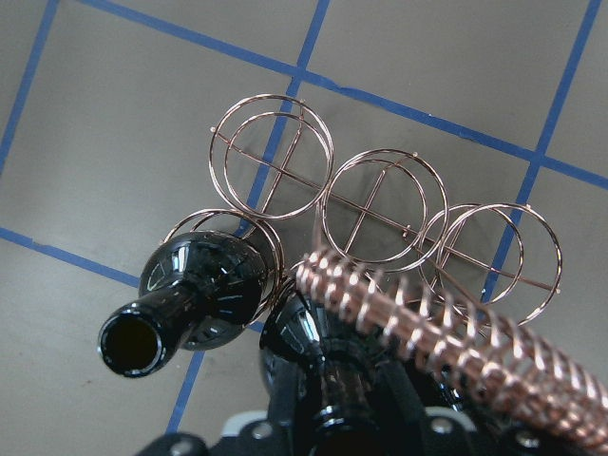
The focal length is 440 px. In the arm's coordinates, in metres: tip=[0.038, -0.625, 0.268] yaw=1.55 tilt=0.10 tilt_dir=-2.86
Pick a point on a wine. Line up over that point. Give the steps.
Wine: at (309, 336)
Going straight down, the gripper lands at: (339, 390)
Offset right in the image: about -0.011 m
Offset up in the image: about 0.011 m
Image right, in the arm's axes = (cos(yaw), sin(yaw)) = (cos(1.55), sin(1.55)) = (0.021, 1.000)
Image up, in the arm's axes = (-sin(yaw), cos(yaw)) = (-1.000, 0.021)
Move = offset right * image right + offset up * image up = -0.011 * (0.021, 1.000) + 0.011 * (-1.000, 0.021) = (-0.011, -0.011) m
Goal = tip + move = (0.038, -0.625) + (-0.011, -0.011) = (0.027, -0.636) m
Distance to move = sqrt((-0.011)^2 + (-0.011)^2) = 0.016 m
Lined up to begin with (within 0.02 m)? 0.016 < 0.02, so yes
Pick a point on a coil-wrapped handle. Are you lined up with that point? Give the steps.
Coil-wrapped handle: at (446, 352)
Going straight down, the gripper lands at: (339, 390)
Offset right in the image: about 0.040 m
Offset up in the image: about 0.012 m
Image right, in the arm's axes = (cos(yaw), sin(yaw)) = (cos(1.55), sin(1.55)) = (0.021, 1.000)
Image up, in the arm's axes = (-sin(yaw), cos(yaw)) = (-1.000, 0.021)
Move = offset right * image right + offset up * image up = 0.040 * (0.021, 1.000) + 0.012 * (-1.000, 0.021) = (-0.011, 0.040) m
Goal = tip + move = (0.038, -0.625) + (-0.011, 0.040) = (0.027, -0.585) m
Distance to move = sqrt((-0.011)^2 + 0.040^2) = 0.041 m
Lined up (within 0.02 m)? 0.041 >= 0.02, so no
